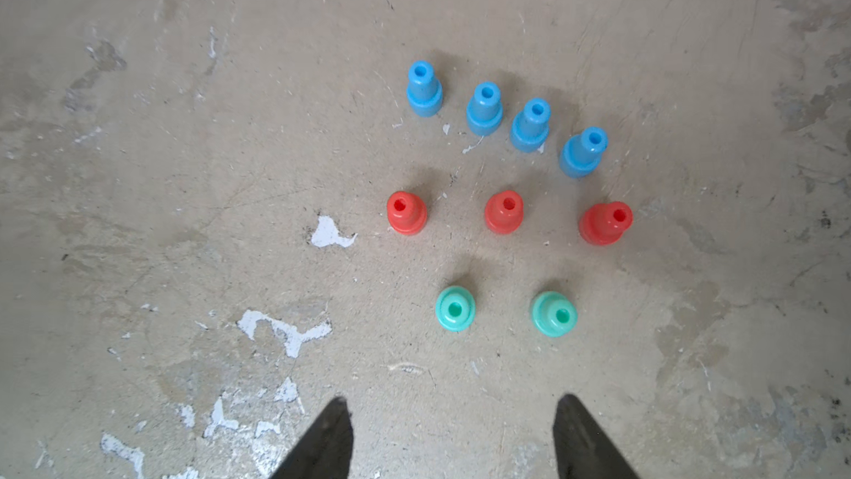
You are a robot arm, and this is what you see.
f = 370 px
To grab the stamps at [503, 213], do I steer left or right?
right
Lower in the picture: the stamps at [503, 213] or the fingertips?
the fingertips
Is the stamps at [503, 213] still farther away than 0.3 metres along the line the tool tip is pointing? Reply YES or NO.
NO
